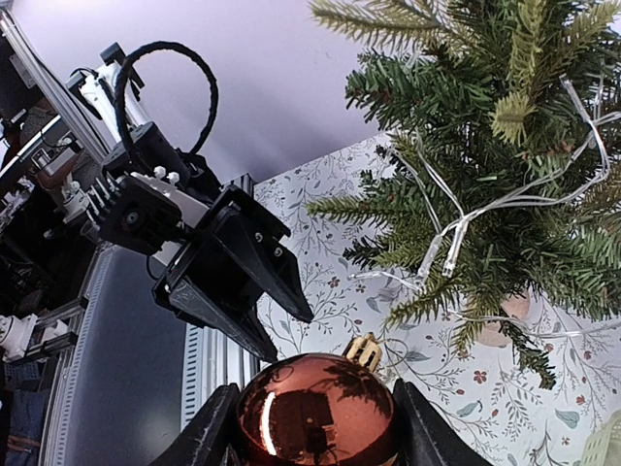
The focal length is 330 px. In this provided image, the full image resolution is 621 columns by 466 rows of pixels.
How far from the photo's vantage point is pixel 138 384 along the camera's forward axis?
0.495 metres

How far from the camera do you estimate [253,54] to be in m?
0.629

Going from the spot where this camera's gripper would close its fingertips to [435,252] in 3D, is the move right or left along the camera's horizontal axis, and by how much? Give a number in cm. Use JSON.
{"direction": "right", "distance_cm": 5.1}

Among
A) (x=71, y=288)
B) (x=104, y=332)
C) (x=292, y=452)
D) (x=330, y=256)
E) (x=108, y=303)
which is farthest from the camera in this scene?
(x=71, y=288)

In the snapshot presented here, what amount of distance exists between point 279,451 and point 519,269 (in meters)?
0.170

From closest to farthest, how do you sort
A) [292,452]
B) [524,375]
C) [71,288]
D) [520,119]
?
1. [292,452]
2. [520,119]
3. [524,375]
4. [71,288]

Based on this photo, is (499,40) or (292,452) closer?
(292,452)

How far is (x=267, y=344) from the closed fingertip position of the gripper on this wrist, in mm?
99

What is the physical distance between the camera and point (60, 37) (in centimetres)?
49.2

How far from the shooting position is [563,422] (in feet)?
0.805

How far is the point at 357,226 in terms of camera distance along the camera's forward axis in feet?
1.840

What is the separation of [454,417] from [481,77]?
0.338m

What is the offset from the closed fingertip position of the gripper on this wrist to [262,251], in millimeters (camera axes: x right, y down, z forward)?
(-31, -40, 102)

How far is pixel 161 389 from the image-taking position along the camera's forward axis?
0.472 meters

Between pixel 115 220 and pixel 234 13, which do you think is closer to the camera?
pixel 115 220

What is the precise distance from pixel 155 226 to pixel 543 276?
0.216 meters

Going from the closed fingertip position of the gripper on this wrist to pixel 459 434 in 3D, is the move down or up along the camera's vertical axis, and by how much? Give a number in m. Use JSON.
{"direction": "down", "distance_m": 0.170}

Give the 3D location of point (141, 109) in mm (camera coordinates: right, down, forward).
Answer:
(-204, -146, 341)

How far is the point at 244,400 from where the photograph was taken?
72 millimetres

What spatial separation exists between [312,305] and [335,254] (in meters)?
0.096

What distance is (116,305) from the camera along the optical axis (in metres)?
0.674

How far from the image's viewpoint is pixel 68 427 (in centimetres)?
47.3

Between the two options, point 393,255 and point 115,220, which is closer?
point 115,220

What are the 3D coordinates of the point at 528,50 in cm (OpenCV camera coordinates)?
(8.7, -7.2, 9.9)

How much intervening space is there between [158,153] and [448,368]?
0.378 meters

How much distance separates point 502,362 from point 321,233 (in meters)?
0.363

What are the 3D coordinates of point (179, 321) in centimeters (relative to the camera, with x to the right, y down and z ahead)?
(-24.3, 16.6, 56.2)
